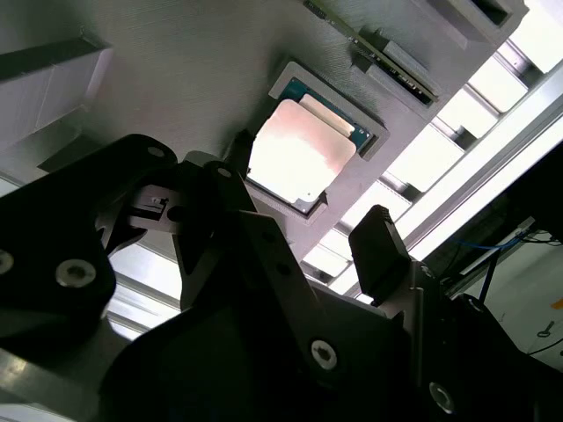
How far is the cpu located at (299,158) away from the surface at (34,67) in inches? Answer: 4.2
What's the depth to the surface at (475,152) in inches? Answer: 7.3
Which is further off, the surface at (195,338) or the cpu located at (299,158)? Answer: cpu located at (299,158)
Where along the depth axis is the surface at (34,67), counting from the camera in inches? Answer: 4.4
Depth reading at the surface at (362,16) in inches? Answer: 5.7
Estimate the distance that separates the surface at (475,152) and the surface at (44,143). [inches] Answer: 8.9
